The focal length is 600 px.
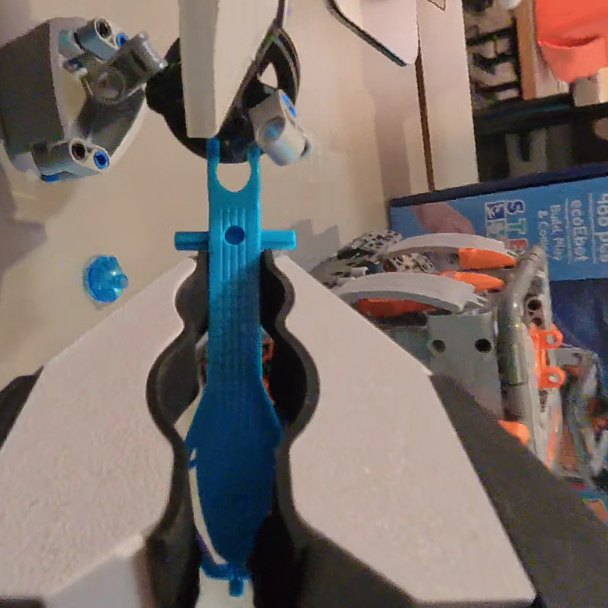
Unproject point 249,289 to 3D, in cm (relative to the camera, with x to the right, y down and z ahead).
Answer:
(-1.3, -0.3, 13.2)

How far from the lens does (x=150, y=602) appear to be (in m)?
0.070

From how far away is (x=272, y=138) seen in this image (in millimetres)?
117

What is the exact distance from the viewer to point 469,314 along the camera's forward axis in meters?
0.227

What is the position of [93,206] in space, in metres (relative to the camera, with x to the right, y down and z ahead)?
(-0.073, -0.034, 0.201)

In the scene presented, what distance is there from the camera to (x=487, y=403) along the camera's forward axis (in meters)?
0.234

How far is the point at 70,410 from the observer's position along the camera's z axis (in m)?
0.083

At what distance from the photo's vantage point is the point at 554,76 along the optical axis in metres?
1.751

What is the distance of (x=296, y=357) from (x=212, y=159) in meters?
0.052

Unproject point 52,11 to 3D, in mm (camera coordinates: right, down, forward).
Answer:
(-83, -95, 190)

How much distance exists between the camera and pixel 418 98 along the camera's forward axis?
0.511 m

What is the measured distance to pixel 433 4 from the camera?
0.563 m

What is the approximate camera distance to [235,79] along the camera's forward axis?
4.44 inches
